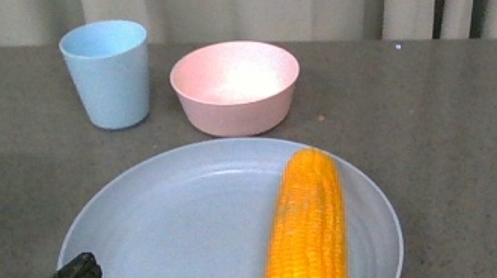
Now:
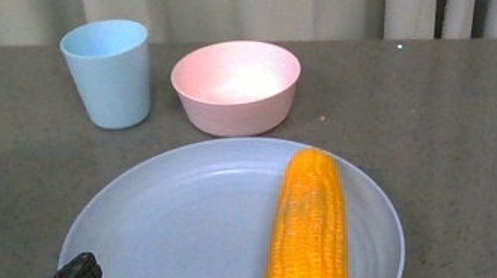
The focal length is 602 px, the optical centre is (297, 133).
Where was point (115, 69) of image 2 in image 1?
[113, 70]
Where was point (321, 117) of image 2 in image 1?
[320, 118]
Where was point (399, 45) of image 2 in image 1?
[398, 46]
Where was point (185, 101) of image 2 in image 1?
[184, 101]
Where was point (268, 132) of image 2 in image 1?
[267, 133]
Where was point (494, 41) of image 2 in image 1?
[493, 41]
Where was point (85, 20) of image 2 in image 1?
[84, 20]
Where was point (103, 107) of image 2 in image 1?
[102, 107]
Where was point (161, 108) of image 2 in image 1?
[160, 109]
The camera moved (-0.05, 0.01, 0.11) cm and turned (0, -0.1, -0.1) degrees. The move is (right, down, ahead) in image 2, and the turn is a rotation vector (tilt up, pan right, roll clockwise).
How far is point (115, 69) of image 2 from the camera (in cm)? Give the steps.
In image 1: (113, 70)
Lens distortion: small
Without the rotation = (113, 70) rotated by (0, 0.1, 0.1) degrees = (114, 70)
Shift in x = 114 − 115 = -1 px, too small to triangulate
Depth by eye ≈ 52.0 cm
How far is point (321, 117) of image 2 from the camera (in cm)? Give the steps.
In image 1: (320, 118)
Lens distortion: small
Without the rotation = (320, 118) rotated by (0, 0.1, 0.1) degrees = (321, 118)
Shift in y = 118 − 117 = 1 px, too small to triangulate
Depth by eye ≈ 56.9 cm
